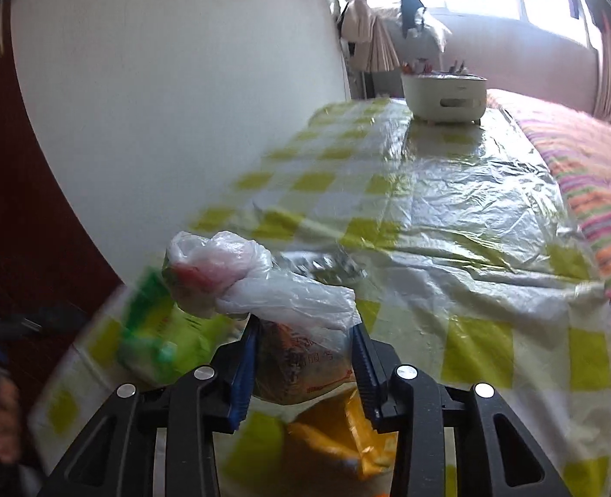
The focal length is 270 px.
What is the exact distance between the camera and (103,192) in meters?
0.394

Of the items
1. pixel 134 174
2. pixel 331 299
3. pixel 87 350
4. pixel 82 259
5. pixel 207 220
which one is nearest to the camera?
pixel 331 299

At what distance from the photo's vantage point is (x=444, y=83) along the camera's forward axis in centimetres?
44.4

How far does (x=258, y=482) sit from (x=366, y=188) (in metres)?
0.353

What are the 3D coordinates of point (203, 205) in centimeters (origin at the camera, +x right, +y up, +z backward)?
(-26.0, 11.1, -63.9)

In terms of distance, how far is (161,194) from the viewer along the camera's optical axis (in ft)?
1.714

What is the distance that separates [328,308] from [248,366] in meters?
0.043

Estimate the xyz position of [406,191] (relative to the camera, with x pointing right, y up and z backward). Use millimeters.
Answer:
(134, 77, -332)

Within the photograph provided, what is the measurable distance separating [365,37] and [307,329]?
1.701 meters

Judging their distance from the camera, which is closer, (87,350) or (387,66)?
(87,350)

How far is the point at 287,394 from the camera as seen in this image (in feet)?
0.352

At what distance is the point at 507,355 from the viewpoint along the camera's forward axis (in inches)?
5.56

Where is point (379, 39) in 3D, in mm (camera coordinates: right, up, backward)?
(449, 1282, -1197)

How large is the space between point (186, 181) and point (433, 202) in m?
0.534

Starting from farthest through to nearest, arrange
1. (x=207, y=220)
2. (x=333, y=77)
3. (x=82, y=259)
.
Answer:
(x=333, y=77), (x=207, y=220), (x=82, y=259)

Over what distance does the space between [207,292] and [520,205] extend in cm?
36.3

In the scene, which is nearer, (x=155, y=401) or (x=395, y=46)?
(x=155, y=401)

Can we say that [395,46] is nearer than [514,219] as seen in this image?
No

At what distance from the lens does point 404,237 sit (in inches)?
10.46

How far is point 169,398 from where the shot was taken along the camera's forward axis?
2.61 inches

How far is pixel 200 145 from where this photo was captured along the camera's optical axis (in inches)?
23.32

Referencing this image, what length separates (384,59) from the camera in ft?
4.215

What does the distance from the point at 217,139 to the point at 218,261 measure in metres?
0.631
